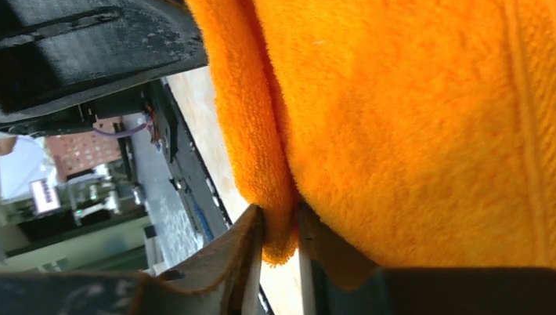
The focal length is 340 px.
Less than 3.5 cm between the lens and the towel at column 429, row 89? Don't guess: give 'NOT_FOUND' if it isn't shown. no
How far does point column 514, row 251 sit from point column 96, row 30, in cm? 13.6 cm
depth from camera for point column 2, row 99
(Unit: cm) 11.7 cm
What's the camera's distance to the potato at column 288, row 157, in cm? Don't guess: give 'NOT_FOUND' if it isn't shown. NOT_FOUND
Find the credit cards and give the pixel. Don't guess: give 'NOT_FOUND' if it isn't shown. NOT_FOUND
